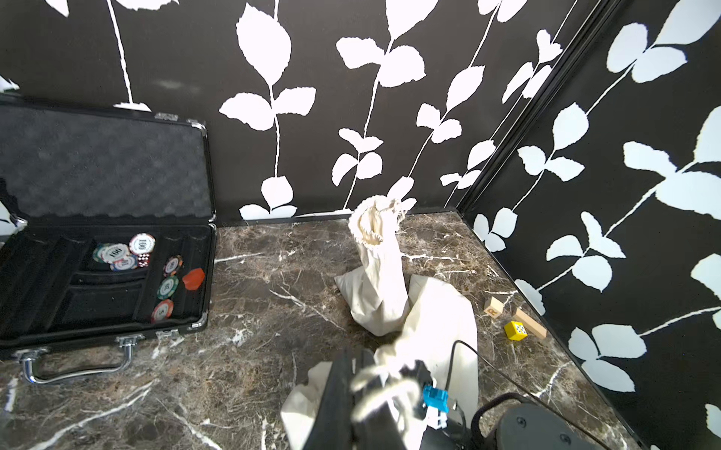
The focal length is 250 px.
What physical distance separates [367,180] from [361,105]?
20.8 centimetres

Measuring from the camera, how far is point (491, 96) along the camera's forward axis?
644 mm

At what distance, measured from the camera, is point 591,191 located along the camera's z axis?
615 millimetres

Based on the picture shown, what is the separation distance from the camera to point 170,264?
46.8 centimetres

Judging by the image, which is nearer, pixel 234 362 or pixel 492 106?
pixel 234 362

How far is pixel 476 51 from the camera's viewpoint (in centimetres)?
54.4

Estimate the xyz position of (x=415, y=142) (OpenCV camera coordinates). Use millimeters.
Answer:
(162, -188, 663)

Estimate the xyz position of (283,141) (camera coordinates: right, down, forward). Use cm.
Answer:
(-15.0, -15.2, 53.6)

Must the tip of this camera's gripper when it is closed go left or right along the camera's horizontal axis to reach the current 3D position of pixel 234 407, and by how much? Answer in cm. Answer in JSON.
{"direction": "left", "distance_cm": 17.7}

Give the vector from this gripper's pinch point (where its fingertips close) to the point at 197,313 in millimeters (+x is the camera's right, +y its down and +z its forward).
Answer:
(-262, 98, 326)

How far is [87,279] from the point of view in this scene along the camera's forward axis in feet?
1.383

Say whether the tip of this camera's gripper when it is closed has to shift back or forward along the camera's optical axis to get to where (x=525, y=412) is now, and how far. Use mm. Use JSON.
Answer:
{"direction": "forward", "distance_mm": 91}

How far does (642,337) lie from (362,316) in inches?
24.54

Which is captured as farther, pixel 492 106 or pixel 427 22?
pixel 492 106

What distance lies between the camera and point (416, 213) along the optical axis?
85.6 centimetres

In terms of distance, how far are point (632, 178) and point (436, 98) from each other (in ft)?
1.491

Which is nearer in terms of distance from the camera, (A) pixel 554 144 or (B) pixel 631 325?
(B) pixel 631 325

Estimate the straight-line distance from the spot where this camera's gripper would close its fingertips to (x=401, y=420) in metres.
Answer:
0.160

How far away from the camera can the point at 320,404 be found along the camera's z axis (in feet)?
0.224

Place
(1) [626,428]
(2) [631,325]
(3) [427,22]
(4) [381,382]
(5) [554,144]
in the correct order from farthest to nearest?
(5) [554,144], (2) [631,325], (1) [626,428], (3) [427,22], (4) [381,382]

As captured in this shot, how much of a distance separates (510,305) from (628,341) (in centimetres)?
23.5

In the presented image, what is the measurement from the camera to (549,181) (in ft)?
2.282

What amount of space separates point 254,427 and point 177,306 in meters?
0.220

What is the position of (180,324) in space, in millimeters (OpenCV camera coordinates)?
(-272, 155, 395)

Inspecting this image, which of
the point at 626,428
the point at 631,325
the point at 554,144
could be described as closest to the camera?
the point at 626,428

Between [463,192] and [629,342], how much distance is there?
1.754 feet

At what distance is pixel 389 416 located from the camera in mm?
63
